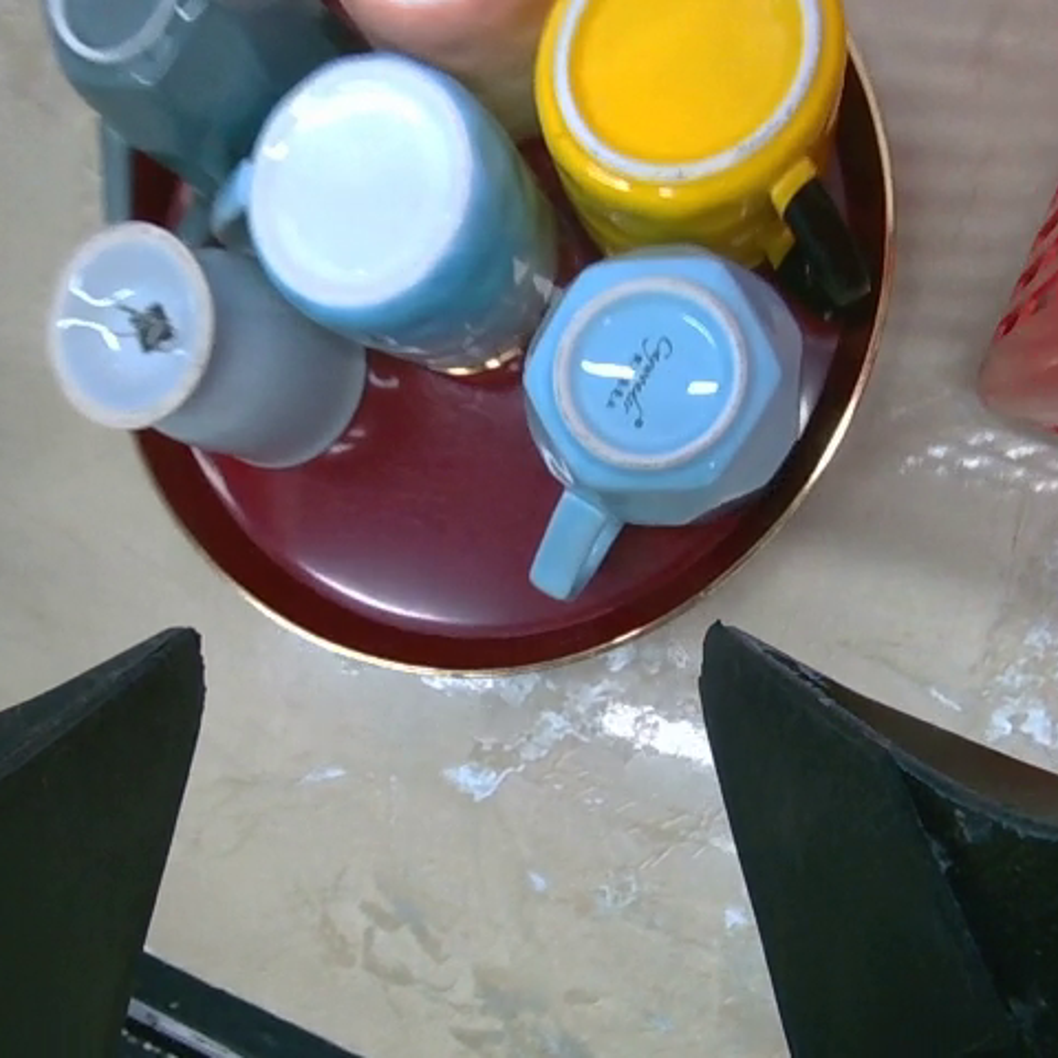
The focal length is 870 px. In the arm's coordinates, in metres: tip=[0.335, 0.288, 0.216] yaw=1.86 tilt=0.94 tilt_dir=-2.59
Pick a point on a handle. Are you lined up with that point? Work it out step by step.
Handle: pixel (823, 265)
Spot straight below the gripper: (623, 598)
Error right in the image ~ 0.068 m
Error up in the image ~ 0.102 m
Image right, in the arm's axes = (cos(yaw), sin(yaw)) = (cos(1.86), sin(1.86)) = (-0.285, 0.958)
Image up, in the arm's axes = (-sin(yaw), cos(yaw)) = (-0.958, -0.285)
Move = error right * image right + error up * image up = 0.068 * (-0.285, 0.958) + 0.102 * (-0.958, -0.285) = (-0.117, 0.036) m
Target = tip + move = (0.335, 0.288) + (-0.117, 0.036) = (0.218, 0.324) m
Distance to move = sqrt((-0.117)**2 + 0.036**2) = 0.122 m
Lined up (within 0.02 m)? 0.122 >= 0.02, so no
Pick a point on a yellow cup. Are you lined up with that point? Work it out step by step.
Yellow cup: pixel (686, 111)
Spot straight below the gripper: (623, 598)
Error right in the image ~ 0.033 m
Error up in the image ~ 0.134 m
Image right, in the arm's axes = (cos(yaw), sin(yaw)) = (cos(1.86), sin(1.86)) = (-0.285, 0.958)
Image up, in the arm's axes = (-sin(yaw), cos(yaw)) = (-0.958, -0.285)
Move = error right * image right + error up * image up = 0.033 * (-0.285, 0.958) + 0.134 * (-0.958, -0.285) = (-0.138, -0.007) m
Target = tip + move = (0.335, 0.288) + (-0.138, -0.007) = (0.197, 0.281) m
Distance to move = sqrt((-0.138)**2 + (-0.007)**2) = 0.138 m
Lined up (within 0.02 m)? 0.138 >= 0.02, so no
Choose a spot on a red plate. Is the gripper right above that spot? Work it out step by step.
Red plate: pixel (386, 549)
Spot straight below the gripper: (623, 598)
Error right in the image ~ -0.098 m
Error up in the image ~ 0.019 m
Image right, in the arm's axes = (cos(yaw), sin(yaw)) = (cos(1.86), sin(1.86)) = (-0.285, 0.958)
Image up, in the arm's axes = (-sin(yaw), cos(yaw)) = (-0.958, -0.285)
Move = error right * image right + error up * image up = -0.098 * (-0.285, 0.958) + 0.019 * (-0.958, -0.285) = (0.010, -0.099) m
Target = tip + move = (0.335, 0.288) + (0.010, -0.099) = (0.345, 0.189) m
Distance to move = sqrt(0.010**2 + (-0.099)**2) = 0.100 m
Lined up (within 0.02 m)? 0.100 >= 0.02, so no
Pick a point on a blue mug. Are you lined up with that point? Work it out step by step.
Blue mug: pixel (662, 380)
Spot straight below the gripper: (623, 598)
Error right in the image ~ 0.027 m
Error up in the image ~ 0.060 m
Image right, in the arm's axes = (cos(yaw), sin(yaw)) = (cos(1.86), sin(1.86)) = (-0.285, 0.958)
Image up, in the arm's axes = (-sin(yaw), cos(yaw)) = (-0.958, -0.285)
Move = error right * image right + error up * image up = 0.027 * (-0.285, 0.958) + 0.060 * (-0.958, -0.285) = (-0.065, 0.009) m
Target = tip + move = (0.335, 0.288) + (-0.065, 0.009) = (0.270, 0.297) m
Distance to move = sqrt((-0.065)**2 + 0.009**2) = 0.066 m
Lined up (within 0.02 m)? 0.066 >= 0.02, so no
